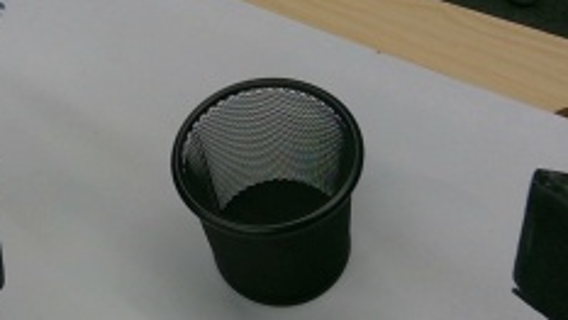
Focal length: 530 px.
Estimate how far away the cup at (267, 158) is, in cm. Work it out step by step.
Physical size ≈ 12.3 cm
Endpoints: (231, 85), (331, 284)
Size in the image = √((331 − 231)² + (284 − 85)²) = 223 px
Depth = focal length × physical size ÷ size in the image = 530 × 12.3 ÷ 223 = 29.2 cm
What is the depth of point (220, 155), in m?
0.303
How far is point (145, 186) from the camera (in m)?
0.369
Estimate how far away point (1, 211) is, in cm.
37.8
